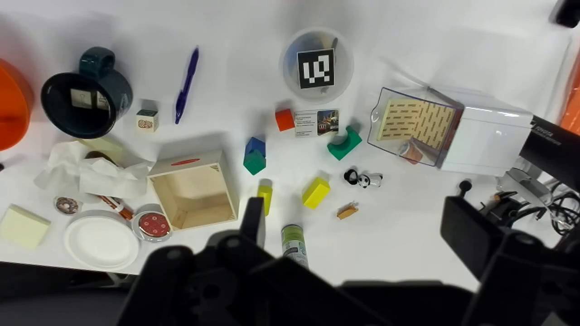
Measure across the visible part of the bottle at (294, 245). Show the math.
Physical size ≈ 4.6 cm
Opposite edges: (282, 247), (305, 245)
Size in the image = √((305 − 282)² + (247 − 245)²) = 23 px
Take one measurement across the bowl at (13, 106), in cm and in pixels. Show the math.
Physical size ≈ 12.4 cm
Opposite edges: (17, 69), (17, 143)
Size in the image = 143 − 69 = 74 px
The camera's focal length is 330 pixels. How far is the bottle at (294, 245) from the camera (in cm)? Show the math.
Distance from the camera = focal length × physical size ÷ size in the image = 330 × 4.6 ÷ 23 = 66.0 cm
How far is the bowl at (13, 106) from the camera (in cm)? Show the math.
Distance from the camera = focal length × physical size ÷ size in the image = 330 × 12.4 ÷ 74 = 55.3 cm
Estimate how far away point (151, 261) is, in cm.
10.5
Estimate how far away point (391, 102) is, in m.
0.59
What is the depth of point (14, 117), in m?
0.58
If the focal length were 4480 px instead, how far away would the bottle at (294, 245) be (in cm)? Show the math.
Distance from the camera = focal length × physical size ÷ size in the image = 4480 × 4.6 ÷ 23 = 896.0 cm
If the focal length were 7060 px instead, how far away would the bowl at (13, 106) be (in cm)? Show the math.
Distance from the camera = focal length × physical size ÷ size in the image = 7060 × 12.4 ÷ 74 = 1183.0 cm
